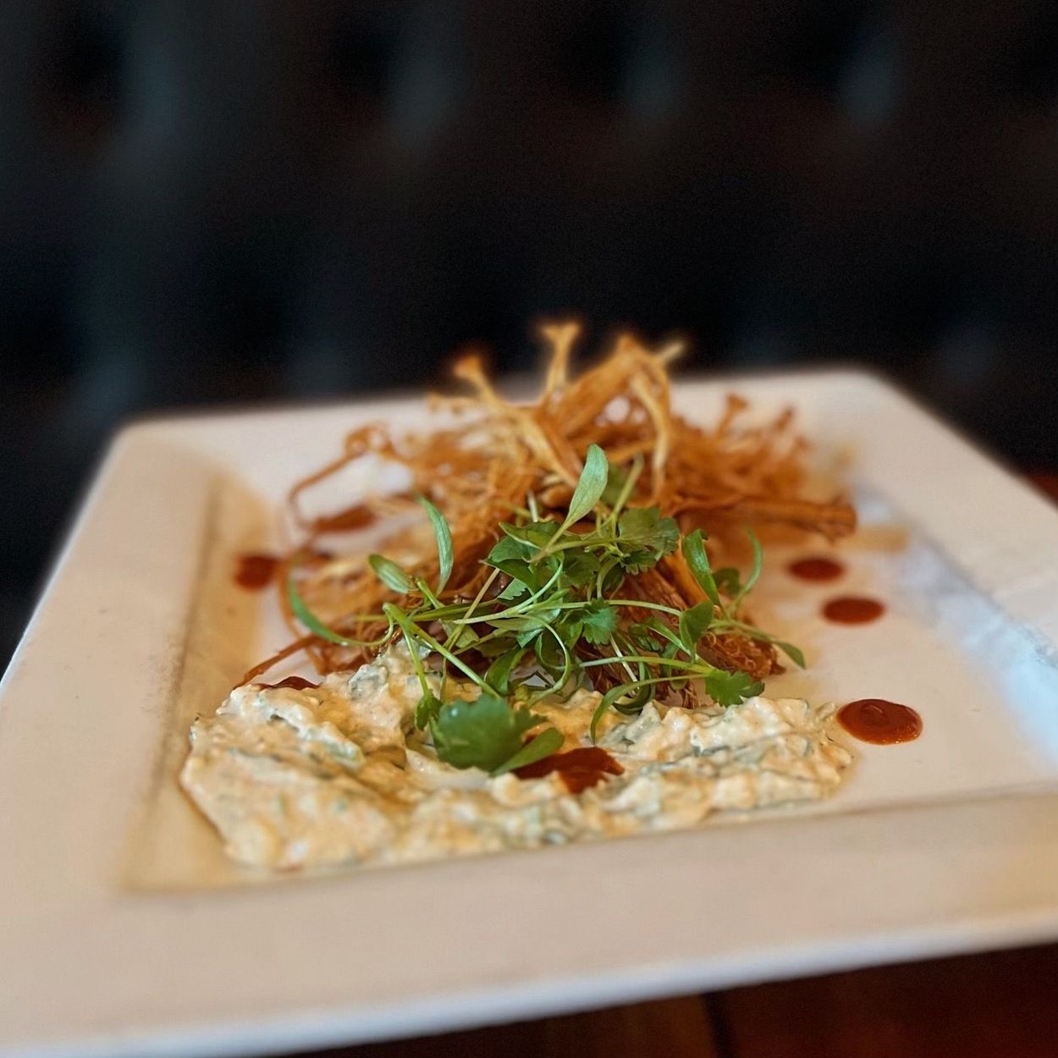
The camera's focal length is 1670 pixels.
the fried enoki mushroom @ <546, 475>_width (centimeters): 12.9
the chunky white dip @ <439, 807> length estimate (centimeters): 12.5
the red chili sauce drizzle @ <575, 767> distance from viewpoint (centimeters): 32.2
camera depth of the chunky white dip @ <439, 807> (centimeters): 30.4
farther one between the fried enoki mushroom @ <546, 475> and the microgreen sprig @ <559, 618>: fried enoki mushroom
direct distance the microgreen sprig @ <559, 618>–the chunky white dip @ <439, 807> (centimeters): 5.7
